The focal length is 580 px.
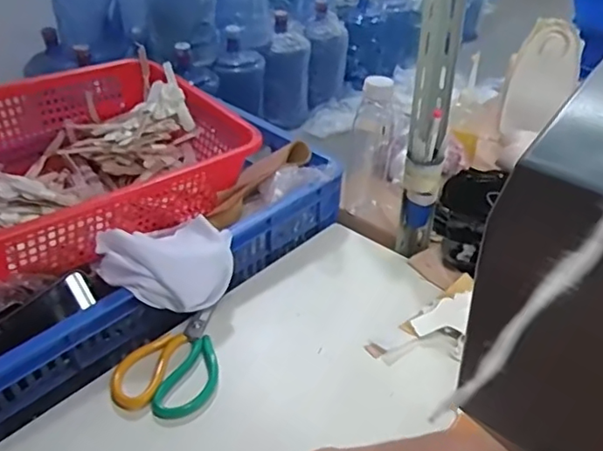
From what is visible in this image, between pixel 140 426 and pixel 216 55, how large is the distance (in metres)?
1.815

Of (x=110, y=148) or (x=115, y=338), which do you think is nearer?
(x=115, y=338)

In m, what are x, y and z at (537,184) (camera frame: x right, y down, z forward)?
(0.061, -0.010, 0.148)

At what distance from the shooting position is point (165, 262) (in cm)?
64.4

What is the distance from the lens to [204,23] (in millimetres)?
2077

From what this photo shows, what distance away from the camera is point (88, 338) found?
62.7cm

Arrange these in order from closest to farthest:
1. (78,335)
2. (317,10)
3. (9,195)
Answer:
(78,335) → (9,195) → (317,10)

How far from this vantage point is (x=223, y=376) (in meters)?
0.602

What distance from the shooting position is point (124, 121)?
849mm

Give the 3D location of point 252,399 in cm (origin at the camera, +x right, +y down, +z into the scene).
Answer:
(-5.1, 18.0, 58.8)

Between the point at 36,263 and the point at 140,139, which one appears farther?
the point at 140,139

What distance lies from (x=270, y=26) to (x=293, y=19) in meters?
0.135

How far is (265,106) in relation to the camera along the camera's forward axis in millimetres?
2385

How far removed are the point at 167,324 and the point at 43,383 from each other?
0.473ft

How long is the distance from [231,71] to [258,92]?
146mm

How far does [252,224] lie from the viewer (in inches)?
28.25

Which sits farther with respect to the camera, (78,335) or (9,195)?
(9,195)

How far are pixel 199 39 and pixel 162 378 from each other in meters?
1.736

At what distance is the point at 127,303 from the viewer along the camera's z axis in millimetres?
616

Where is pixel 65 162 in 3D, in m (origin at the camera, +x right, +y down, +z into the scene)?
(-0.341, -0.090, 0.848)

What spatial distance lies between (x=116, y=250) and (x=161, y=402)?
0.544 feet

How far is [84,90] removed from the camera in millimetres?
891

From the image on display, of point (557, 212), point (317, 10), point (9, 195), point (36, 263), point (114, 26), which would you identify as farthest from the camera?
point (317, 10)
